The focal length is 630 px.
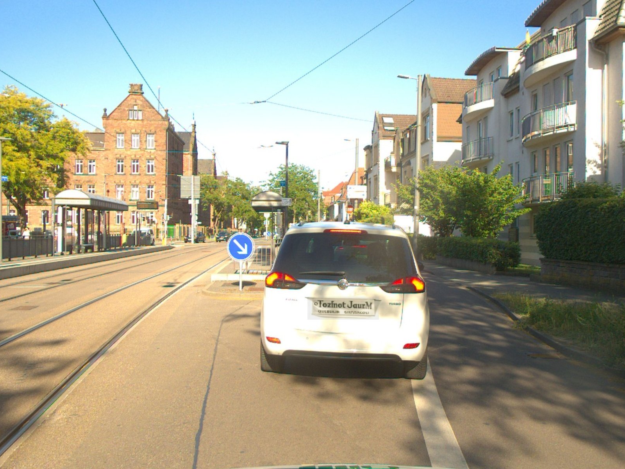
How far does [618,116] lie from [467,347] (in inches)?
732

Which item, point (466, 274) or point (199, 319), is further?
point (466, 274)

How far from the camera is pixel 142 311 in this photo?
1225cm

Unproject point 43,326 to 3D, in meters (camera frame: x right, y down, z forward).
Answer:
(-4.36, 1.42, 10.23)

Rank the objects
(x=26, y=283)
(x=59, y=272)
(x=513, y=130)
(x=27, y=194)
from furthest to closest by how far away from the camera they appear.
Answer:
1. (x=27, y=194)
2. (x=513, y=130)
3. (x=59, y=272)
4. (x=26, y=283)

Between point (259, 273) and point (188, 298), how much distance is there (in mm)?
4068

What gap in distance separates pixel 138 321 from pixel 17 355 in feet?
9.61

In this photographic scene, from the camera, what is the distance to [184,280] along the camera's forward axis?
19692mm

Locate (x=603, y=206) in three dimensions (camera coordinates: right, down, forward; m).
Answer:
(7.26, -0.65, 15.71)

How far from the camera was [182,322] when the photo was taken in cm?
1070

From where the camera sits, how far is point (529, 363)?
7877mm

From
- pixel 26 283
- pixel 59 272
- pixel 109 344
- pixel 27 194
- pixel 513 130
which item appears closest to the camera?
pixel 109 344

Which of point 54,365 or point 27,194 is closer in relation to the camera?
point 54,365

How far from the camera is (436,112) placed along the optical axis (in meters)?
49.8

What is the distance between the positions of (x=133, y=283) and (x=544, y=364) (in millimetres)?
13448

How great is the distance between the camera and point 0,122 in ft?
185

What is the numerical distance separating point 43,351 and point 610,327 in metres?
7.46

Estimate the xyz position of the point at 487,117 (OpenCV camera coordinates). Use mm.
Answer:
(10098, -6461, 36318)

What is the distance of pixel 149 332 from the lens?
967 cm

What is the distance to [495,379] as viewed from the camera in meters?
6.96

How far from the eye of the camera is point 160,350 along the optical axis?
8.18 metres

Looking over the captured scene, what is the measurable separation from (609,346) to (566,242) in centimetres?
1038
